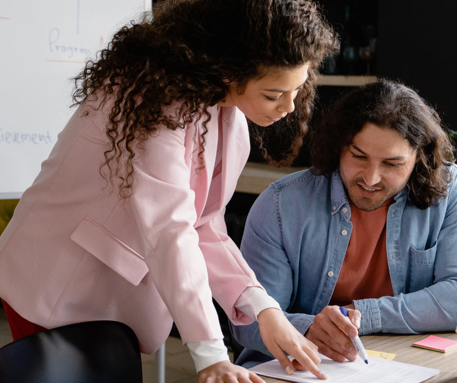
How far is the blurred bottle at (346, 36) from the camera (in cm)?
271.7
